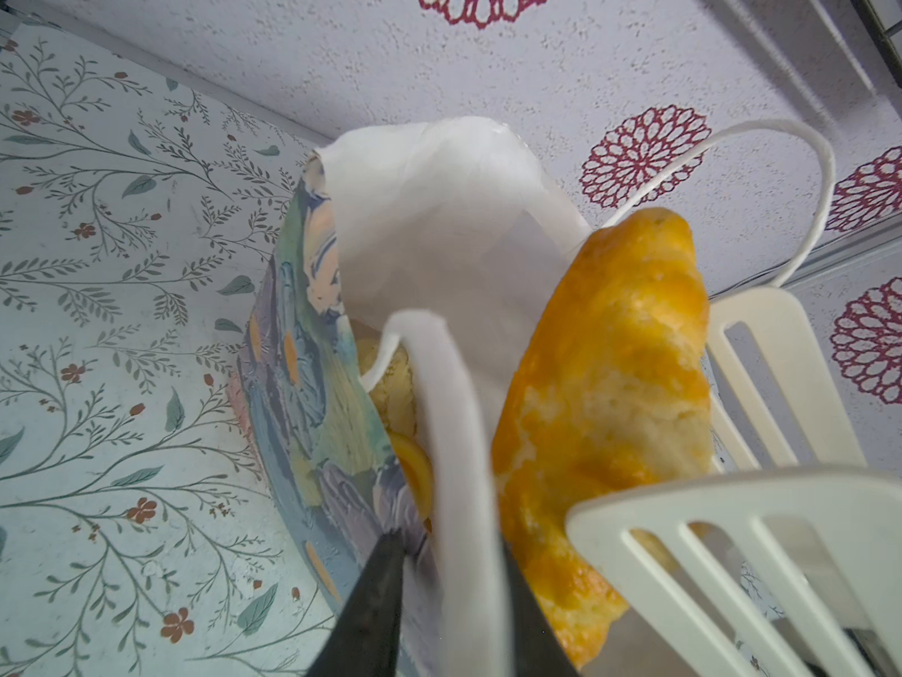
Measured at the fingertips, my distance to the large croissant at x=605, y=381 is 5.8 cm.
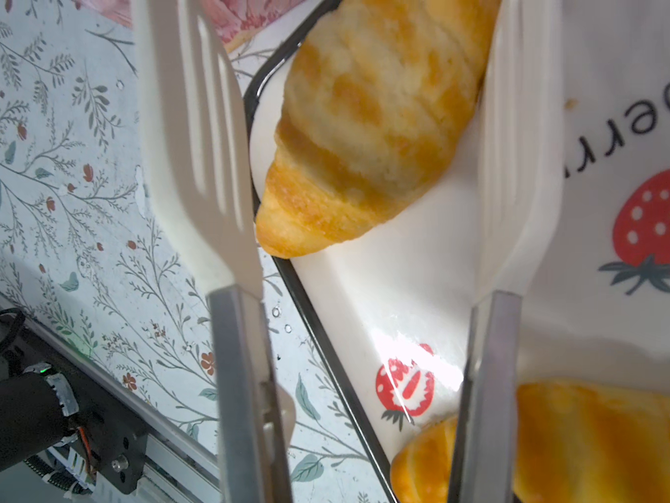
Measured at the fingertips, my distance to the small croissant at x=365, y=134 is 10.0 cm.
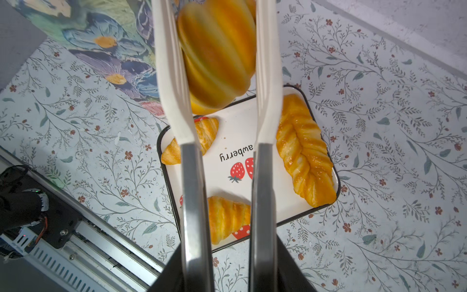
Measured at the fingertips, my distance to the strawberry tray at x=235, y=136 is 28.8 cm.
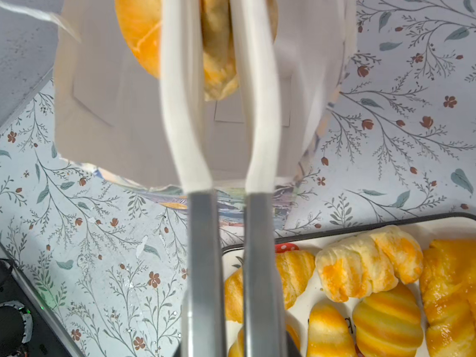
Measured at the fingertips, my distance to the strawberry-print tray at x=449, y=219 is 35.0 cm.
